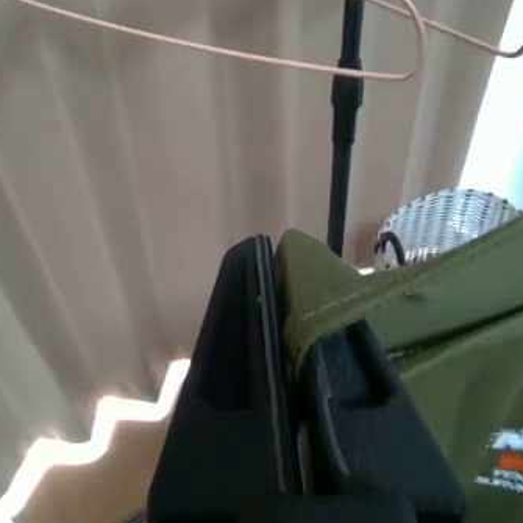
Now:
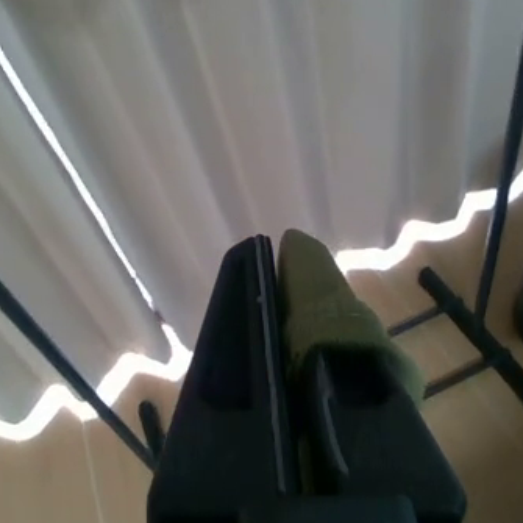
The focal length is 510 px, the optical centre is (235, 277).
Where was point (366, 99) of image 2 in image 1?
[191, 214]
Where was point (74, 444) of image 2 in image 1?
out of view
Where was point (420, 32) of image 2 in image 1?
[241, 151]
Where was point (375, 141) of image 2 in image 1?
[204, 255]
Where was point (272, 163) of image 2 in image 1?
[90, 280]
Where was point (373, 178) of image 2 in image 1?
[206, 292]
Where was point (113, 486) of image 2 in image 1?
out of view
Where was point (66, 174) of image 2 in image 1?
out of view
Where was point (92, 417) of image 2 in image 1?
out of view
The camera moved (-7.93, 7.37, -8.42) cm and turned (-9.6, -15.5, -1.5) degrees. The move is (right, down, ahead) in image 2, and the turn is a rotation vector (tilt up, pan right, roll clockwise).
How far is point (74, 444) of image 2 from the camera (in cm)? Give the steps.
Match in image 1: out of view, so can't triangulate
Estimated depth ≈ 124.1 cm
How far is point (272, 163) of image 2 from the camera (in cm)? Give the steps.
Match in image 1: (90, 280)
Lens distortion: small
Without the rotation = (90, 280) rotated by (9.6, 15.5, 1.5) degrees = (232, 193)
Shift in x = 232 − 272 = -40 px
Pixels from centre = 232 − 235 = -3 px
Depth = (focal length × move right − pixels from centre × move ahead) / shift = (510 × (-7.93) − (-3) × (-8.42)) / (-40) = (-4044.3 − 25.26) / (-40) = -4069.56 / (-40) = 101.7 cm
